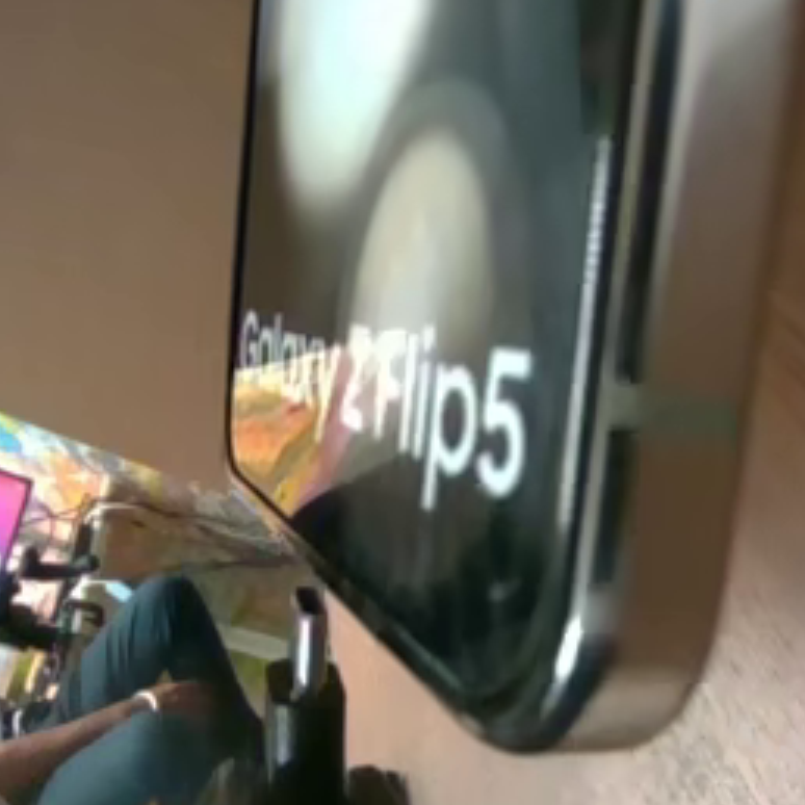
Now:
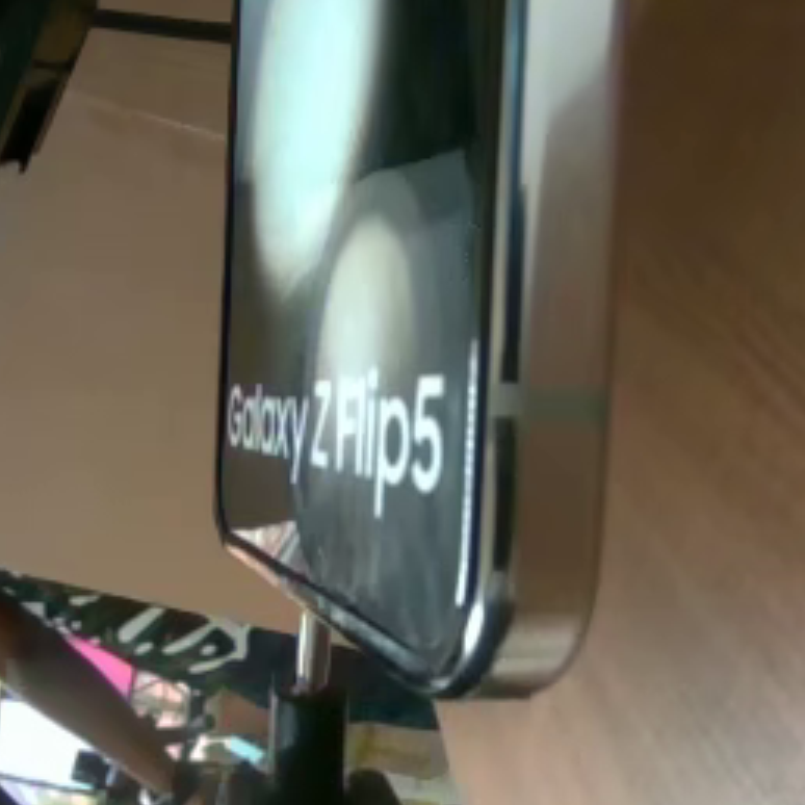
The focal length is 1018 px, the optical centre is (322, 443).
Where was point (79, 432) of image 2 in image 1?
out of view
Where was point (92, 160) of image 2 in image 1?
out of view
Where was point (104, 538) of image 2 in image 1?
[8, 358]
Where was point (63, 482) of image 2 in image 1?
out of view
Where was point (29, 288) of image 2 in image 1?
out of view
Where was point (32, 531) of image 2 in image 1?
out of view
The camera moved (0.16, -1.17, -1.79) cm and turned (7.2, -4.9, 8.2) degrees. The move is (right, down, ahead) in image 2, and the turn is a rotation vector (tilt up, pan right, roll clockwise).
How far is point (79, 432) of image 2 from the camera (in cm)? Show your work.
In image 1: out of view, so can't triangulate
Depth ≈ 78.3 cm
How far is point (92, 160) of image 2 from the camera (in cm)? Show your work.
In image 1: out of view, so can't triangulate
Depth ≈ 73.1 cm
